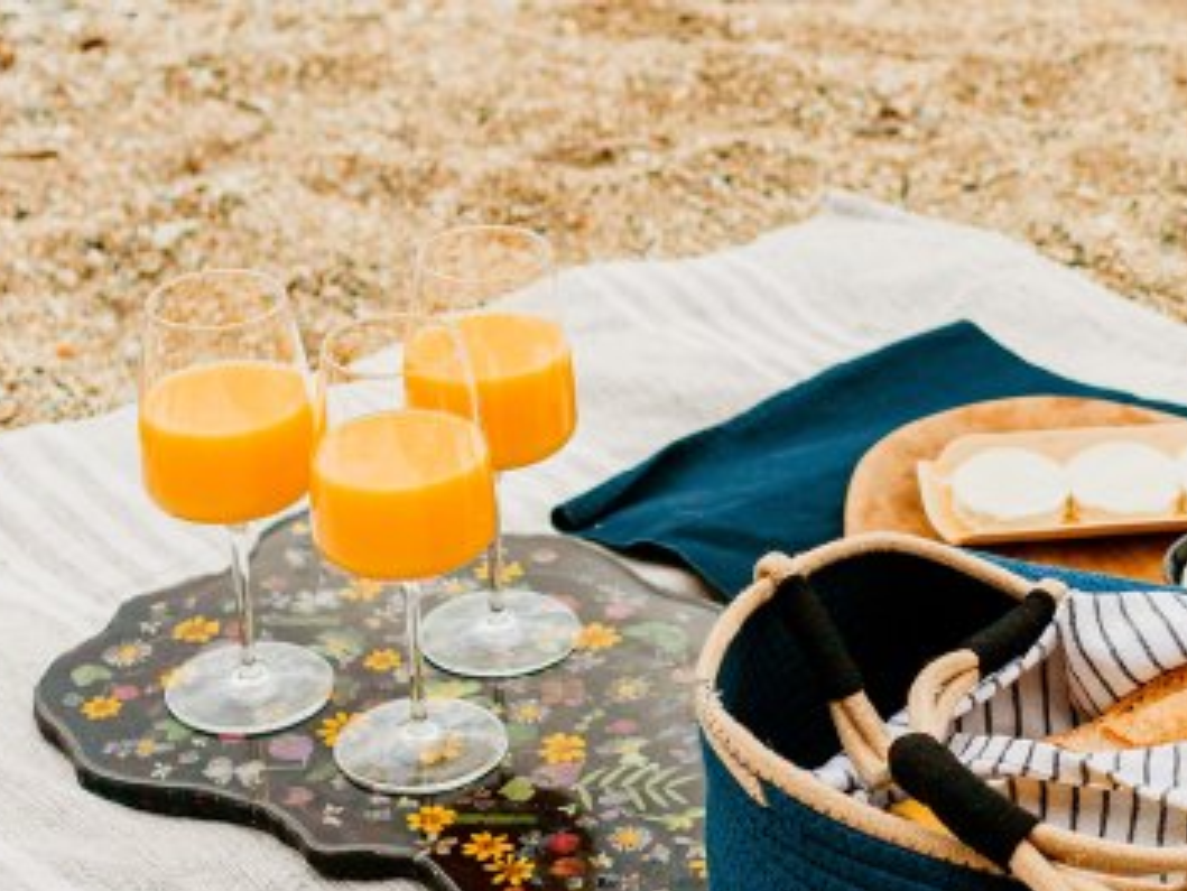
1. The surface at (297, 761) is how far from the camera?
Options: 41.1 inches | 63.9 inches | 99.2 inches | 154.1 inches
63.9 inches
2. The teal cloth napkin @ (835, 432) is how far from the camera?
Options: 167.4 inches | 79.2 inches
79.2 inches
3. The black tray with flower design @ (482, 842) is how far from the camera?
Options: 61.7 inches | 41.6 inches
61.7 inches
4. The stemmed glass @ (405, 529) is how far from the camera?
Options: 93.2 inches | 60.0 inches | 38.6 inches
60.0 inches
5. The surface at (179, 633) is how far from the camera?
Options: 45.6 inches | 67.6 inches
67.6 inches
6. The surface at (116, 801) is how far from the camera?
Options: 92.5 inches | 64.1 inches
64.1 inches
